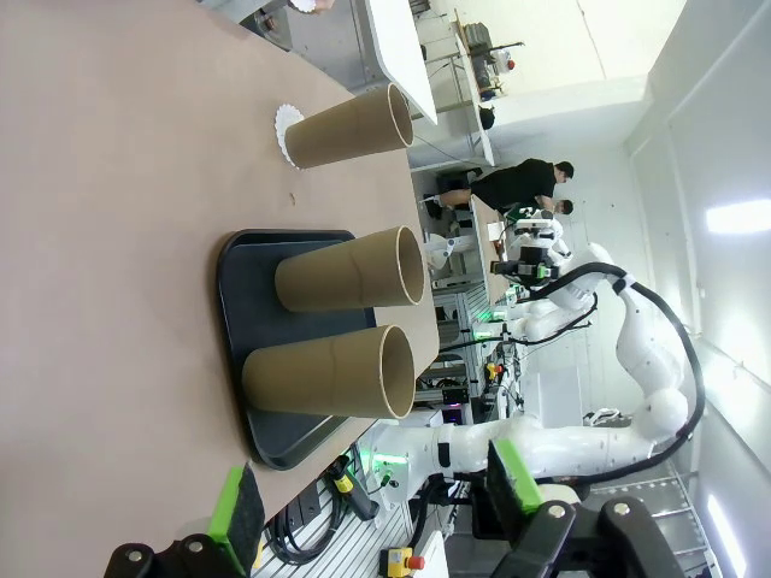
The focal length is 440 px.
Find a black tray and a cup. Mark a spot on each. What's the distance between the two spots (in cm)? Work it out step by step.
Black tray: pixel (255, 322), depth ≈ 45.7 cm
Cup: pixel (357, 373), depth ≈ 36.2 cm
Offset in the image plane ≈ 12.0 cm
Depth offset = 45.7 − 36.2 = 9.5 cm
Distance = √(offset in the image plane² + depth offset²) = √(12.0² + 9.5²) = 15.3 cm
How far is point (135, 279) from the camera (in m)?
0.318
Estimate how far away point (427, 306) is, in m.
1.099
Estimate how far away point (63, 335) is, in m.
0.250
